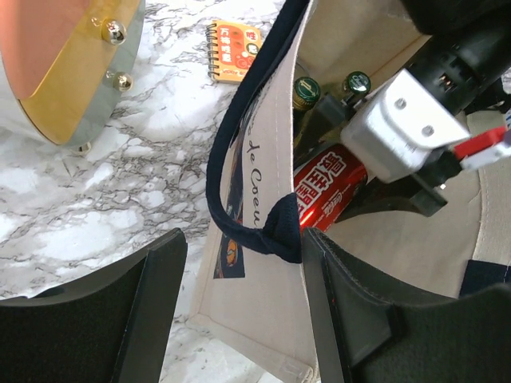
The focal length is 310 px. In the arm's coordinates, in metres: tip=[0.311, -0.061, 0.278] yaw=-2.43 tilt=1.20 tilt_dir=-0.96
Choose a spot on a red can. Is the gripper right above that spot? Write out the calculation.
Red can: at (327, 183)
Where the gripper would land: (197, 272)
Gap right in the picture ~ 0.100 m
Gap up in the picture ~ 0.070 m
Picture right, in the arm's axes = (cos(yaw), sin(yaw)) = (cos(-2.43), sin(-2.43)) = (-0.757, -0.653)
Picture up, in the arm's axes = (-sin(yaw), cos(yaw)) = (0.653, -0.757)
Move = gap right * picture right + gap up * picture up = 0.100 * (-0.757, -0.653) + 0.070 * (0.653, -0.757) = (-0.030, -0.118) m
Target = tip + move = (0.311, -0.061) + (-0.030, -0.118) = (0.281, -0.179) m
Distance to move = sqrt((-0.030)**2 + (-0.118)**2) = 0.122 m
Lined up (within 0.02 m)? 0.122 >= 0.02, so no
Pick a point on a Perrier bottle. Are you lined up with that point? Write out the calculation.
Perrier bottle: at (306, 89)
Where the gripper would land: (197, 272)
Gap right in the picture ~ 0.070 m
Gap up in the picture ~ 0.143 m
Picture right, in the arm's axes = (cos(yaw), sin(yaw)) = (cos(-2.43), sin(-2.43)) = (-0.757, -0.653)
Picture up, in the arm's axes = (-sin(yaw), cos(yaw)) = (0.653, -0.757)
Move = gap right * picture right + gap up * picture up = 0.070 * (-0.757, -0.653) + 0.143 * (0.653, -0.757) = (0.040, -0.154) m
Target = tip + move = (0.311, -0.061) + (0.040, -0.154) = (0.351, -0.215) m
Distance to move = sqrt(0.040**2 + (-0.154)**2) = 0.159 m
Lined up (within 0.02 m)? 0.159 >= 0.02, so no
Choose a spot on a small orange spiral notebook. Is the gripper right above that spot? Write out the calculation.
Small orange spiral notebook: at (235, 43)
Where the gripper would land: (197, 272)
Gap right in the picture ~ 0.036 m
Gap up in the picture ~ 0.343 m
Picture right, in the arm's axes = (cos(yaw), sin(yaw)) = (cos(-2.43), sin(-2.43)) = (-0.757, -0.653)
Picture up, in the arm's axes = (-sin(yaw), cos(yaw)) = (0.653, -0.757)
Move = gap right * picture right + gap up * picture up = 0.036 * (-0.757, -0.653) + 0.343 * (0.653, -0.757) = (0.197, -0.283) m
Target = tip + move = (0.311, -0.061) + (0.197, -0.283) = (0.508, -0.344) m
Distance to move = sqrt(0.197**2 + (-0.283)**2) = 0.345 m
Lined up (within 0.02 m)? 0.345 >= 0.02, so no
